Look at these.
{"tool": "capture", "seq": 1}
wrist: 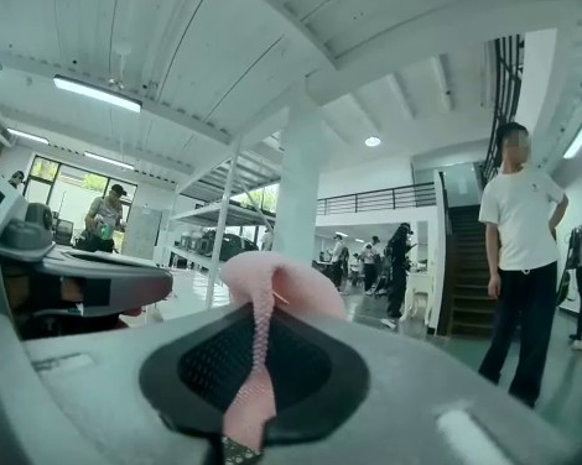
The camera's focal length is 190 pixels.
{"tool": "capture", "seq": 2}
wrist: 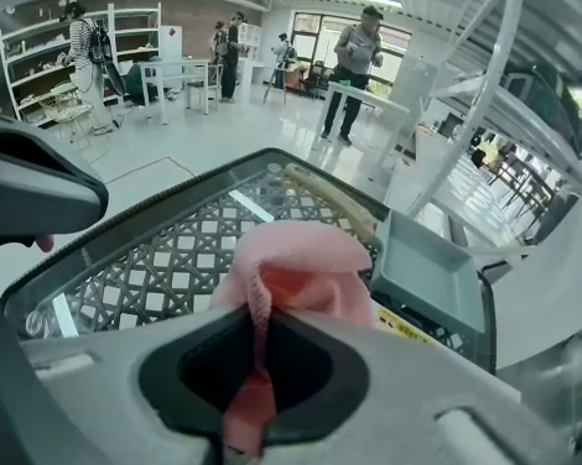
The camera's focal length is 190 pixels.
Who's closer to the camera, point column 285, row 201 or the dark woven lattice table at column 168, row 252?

dark woven lattice table at column 168, row 252

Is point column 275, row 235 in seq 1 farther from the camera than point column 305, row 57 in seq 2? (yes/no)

no

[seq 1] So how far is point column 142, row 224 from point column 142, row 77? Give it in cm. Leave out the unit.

411

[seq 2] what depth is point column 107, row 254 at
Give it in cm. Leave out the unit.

18

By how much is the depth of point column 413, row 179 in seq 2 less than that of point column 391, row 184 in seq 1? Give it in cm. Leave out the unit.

406

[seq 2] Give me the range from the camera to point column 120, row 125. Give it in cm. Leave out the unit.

160

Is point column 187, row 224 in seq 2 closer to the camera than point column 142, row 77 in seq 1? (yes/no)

yes

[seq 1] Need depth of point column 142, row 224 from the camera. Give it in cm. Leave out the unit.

418

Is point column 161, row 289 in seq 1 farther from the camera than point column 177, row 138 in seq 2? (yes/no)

no

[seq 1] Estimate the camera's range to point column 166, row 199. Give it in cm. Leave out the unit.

473

